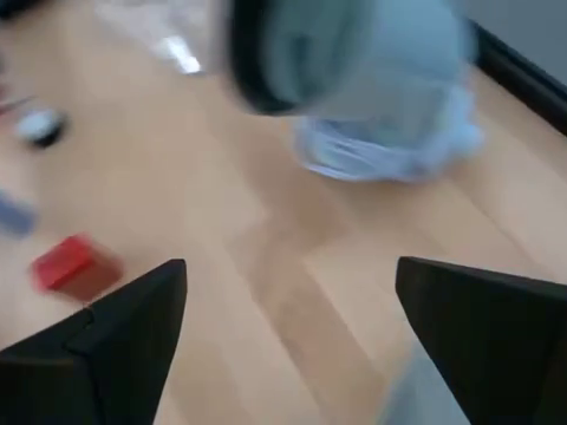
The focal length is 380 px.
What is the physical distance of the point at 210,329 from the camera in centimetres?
30.1

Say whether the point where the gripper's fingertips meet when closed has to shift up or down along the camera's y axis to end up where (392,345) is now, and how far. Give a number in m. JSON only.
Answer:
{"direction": "down", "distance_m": 0.078}

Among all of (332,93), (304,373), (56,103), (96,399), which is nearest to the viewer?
(96,399)

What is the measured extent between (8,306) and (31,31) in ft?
1.241

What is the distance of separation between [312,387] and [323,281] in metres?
0.078

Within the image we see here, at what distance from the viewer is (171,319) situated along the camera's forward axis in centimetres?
9.1

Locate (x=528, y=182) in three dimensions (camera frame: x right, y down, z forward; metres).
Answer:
(0.197, -0.024, 0.318)

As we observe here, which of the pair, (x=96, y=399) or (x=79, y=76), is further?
(x=79, y=76)

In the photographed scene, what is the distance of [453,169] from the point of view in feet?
1.087

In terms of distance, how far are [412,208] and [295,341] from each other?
0.472ft

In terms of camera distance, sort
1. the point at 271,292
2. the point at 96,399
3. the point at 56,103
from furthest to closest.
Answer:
the point at 56,103 > the point at 271,292 > the point at 96,399

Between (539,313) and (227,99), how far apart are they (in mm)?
371

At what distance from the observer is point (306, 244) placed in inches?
12.62

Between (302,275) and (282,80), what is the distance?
150 millimetres

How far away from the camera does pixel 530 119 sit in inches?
13.37

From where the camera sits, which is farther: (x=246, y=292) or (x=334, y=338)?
(x=246, y=292)

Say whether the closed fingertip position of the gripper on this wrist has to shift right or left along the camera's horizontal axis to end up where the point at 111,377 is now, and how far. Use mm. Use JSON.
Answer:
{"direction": "left", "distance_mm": 33}

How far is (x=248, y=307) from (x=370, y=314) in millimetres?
94

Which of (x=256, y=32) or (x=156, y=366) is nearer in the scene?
(x=156, y=366)

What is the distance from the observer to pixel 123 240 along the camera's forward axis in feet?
1.130

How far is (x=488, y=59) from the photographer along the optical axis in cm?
36.1

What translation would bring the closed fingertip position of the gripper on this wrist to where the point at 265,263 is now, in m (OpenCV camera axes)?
(-0.020, 0.024, 0.209)

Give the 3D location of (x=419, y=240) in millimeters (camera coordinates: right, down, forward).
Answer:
(108, 22, 310)

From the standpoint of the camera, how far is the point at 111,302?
0.246 feet

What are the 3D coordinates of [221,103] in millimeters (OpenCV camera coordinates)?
(-65, -114, 395)

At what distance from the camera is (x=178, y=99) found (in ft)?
1.333

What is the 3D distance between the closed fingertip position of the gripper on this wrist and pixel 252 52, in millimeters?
190
